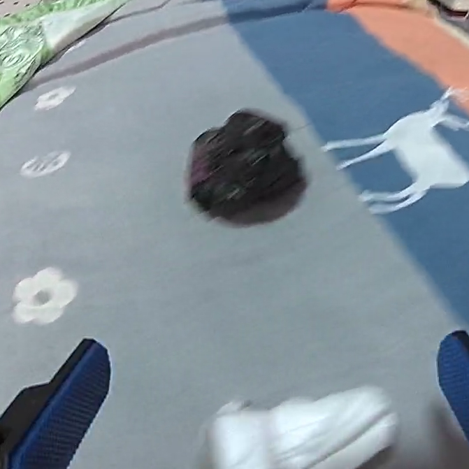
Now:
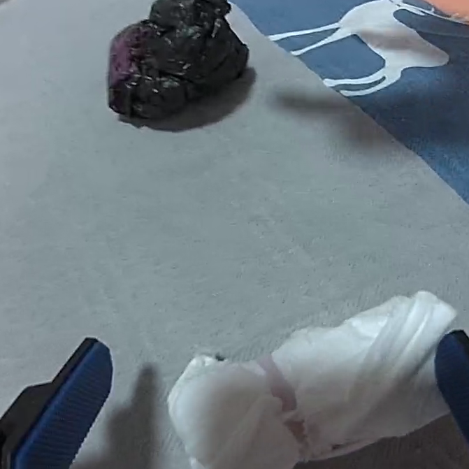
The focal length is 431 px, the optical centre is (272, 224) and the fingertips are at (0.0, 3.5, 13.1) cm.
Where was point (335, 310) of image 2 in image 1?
[328, 384]
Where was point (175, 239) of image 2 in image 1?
[226, 315]
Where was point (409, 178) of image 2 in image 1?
[411, 288]
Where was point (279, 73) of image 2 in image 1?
[326, 184]
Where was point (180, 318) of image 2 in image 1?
[221, 374]
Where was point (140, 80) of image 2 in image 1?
[214, 186]
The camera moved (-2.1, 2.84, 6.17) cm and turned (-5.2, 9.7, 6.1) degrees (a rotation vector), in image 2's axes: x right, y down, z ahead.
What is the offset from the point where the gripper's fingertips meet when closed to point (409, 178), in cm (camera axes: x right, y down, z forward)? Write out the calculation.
Same point in image 1: (411, 288)
Lens distortion: small
Corrected for the turn = (411, 288) rotated by (5.2, -9.7, -6.1) degrees = (337, 236)
Disparity in x = 337 − 409 = -72 px
Pixels from centre = 337 − 272 = 65 px
Depth = (focal length × move right − pixels from centre × move ahead) / disparity = (431 × (-2.1) − 65 × 6.17) / (-72) = (-905.1 − 401.05) / (-72) = -1306.15 / (-72) = 18.1 cm
Right of the camera ≈ 6.0 cm
Down from the camera ≈ -2.0 cm
Offset = (right, down, depth) − fingertips = (6.0, -2.0, 18.1) − (0.0, 3.5, 13.1) = (6.0, -5.5, 5.0) cm
Between the fingers? no
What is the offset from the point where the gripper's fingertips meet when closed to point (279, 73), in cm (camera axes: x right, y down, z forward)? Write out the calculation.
Same point in image 1: (326, 184)
Lens distortion: too large to triangulate
Depth by eye ≈ 23.1 cm
Right of the camera ≈ 0.4 cm
Down from the camera ≈ -8.4 cm
Offset = (right, down, depth) − fingertips = (0.4, -8.4, 23.1) − (0.0, 3.5, 13.1) = (0.4, -11.9, 10.0) cm
Between the fingers? no
